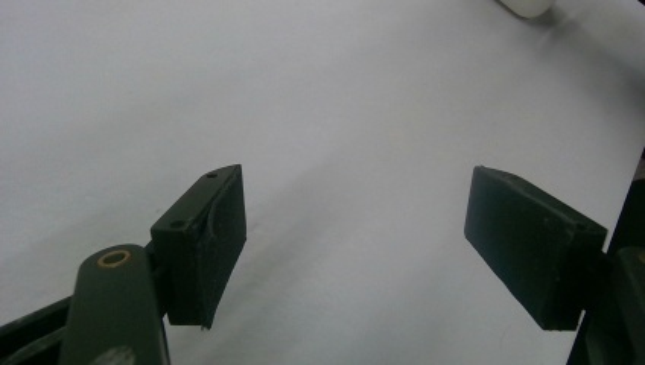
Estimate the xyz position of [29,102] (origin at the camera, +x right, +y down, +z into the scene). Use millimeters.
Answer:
(-134, -37, 150)

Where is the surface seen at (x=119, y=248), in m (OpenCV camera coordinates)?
(-0.042, 0.014, 0.068)

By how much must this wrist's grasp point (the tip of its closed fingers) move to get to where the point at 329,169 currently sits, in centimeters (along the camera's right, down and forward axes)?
(-0.6, -0.9, 6.8)

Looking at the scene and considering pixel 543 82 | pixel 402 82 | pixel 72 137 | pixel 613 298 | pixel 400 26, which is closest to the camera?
pixel 613 298

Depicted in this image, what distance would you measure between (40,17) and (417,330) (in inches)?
9.75

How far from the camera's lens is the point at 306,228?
6.36 inches

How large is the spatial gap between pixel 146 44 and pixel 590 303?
21.7 cm

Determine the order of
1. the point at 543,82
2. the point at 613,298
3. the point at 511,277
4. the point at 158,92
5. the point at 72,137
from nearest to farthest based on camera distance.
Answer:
the point at 613,298 → the point at 511,277 → the point at 72,137 → the point at 158,92 → the point at 543,82

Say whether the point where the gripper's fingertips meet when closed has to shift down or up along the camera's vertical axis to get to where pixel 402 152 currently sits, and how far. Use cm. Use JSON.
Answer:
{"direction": "up", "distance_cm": 2.0}

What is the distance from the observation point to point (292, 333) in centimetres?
13.9

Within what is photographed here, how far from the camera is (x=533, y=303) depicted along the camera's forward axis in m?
0.078

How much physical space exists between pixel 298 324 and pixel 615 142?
11.62 inches

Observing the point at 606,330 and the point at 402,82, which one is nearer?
the point at 606,330

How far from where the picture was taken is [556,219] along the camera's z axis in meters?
0.071

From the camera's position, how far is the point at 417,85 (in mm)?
230

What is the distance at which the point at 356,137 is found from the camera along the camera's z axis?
0.195 meters

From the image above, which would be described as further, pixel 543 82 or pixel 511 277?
pixel 543 82

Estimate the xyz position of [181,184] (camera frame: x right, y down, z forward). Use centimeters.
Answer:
(-6.5, 0.1, 15.3)

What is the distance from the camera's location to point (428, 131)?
0.701ft

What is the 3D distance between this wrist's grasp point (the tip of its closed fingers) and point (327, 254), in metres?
0.058

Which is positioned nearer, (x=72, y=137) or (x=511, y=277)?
(x=511, y=277)

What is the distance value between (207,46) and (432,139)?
14.9cm

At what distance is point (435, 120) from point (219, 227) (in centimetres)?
17.9

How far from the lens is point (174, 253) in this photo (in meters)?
0.067

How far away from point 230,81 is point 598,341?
185 millimetres

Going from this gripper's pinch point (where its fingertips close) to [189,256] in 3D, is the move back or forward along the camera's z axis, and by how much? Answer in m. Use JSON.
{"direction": "back", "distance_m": 0.045}

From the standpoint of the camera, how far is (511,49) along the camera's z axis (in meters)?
0.285
